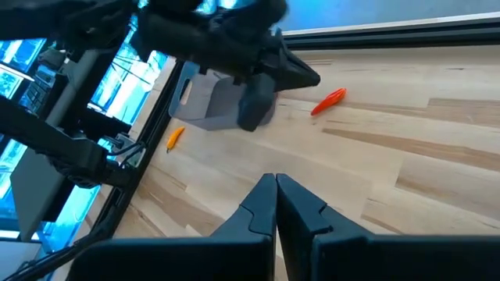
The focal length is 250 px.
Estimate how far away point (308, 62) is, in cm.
42.9
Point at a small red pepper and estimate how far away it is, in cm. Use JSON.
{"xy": [333, 97], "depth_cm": 36.2}
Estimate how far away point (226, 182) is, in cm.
43.7
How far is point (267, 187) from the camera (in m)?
0.089
